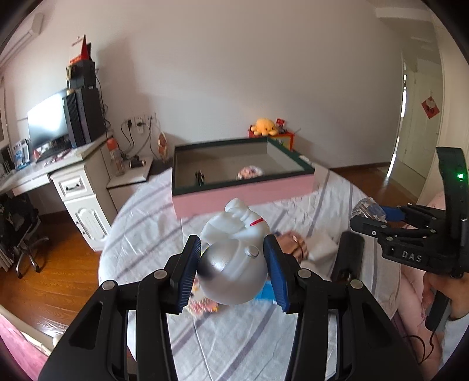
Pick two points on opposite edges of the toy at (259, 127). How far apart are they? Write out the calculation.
Physical span ≈ 18.8 cm
Opposite edges: (250, 127), (275, 127)
Apparent span = 275 − 250 = 25 px
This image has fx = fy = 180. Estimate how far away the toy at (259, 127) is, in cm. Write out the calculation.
Distance from the camera = focal length × physical span / apparent span = 180 × 18.8 / 25 = 135.4 cm
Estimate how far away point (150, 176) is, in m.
1.11
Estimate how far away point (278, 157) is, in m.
0.47
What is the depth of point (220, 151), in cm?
50.3
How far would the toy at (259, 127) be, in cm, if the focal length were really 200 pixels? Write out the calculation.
Distance from the camera = focal length × physical span / apparent span = 200 × 18.8 / 25 = 150.4 cm
